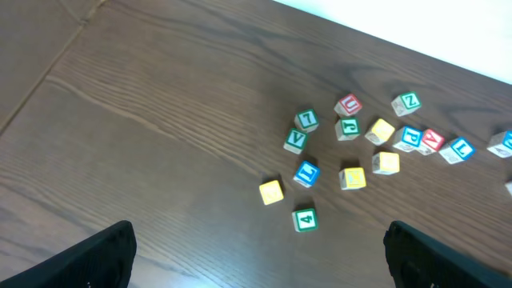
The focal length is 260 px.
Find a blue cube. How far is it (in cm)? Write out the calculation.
Pixel: (308, 172)
Edges: (301, 184), (312, 165)
Size in the image = √((312 - 301)² + (184 - 165)²) = 22 px
Real size ≈ 3.5 cm
Distance from the camera = focal length · real size / size in the image = 260 · 3.5 / 22 = 41.4 cm
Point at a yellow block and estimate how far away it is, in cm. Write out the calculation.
Pixel: (382, 129)
Edges: (374, 124), (390, 136)
Size in the image = √((390 - 374)² + (136 - 124)²) = 20 px
Real size ≈ 3.2 cm
Distance from the camera = focal length · real size / size in the image = 260 · 3.2 / 20 = 41.6 cm
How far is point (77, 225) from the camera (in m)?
0.417
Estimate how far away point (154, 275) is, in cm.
39.6
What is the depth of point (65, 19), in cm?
48.9
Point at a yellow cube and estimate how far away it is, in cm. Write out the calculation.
Pixel: (270, 191)
Edges: (268, 182), (274, 202)
Size in the image = √((274 - 268)² + (202 - 182)²) = 21 px
Real size ≈ 3.2 cm
Distance from the camera = focal length · real size / size in the image = 260 · 3.2 / 21 = 39.6 cm
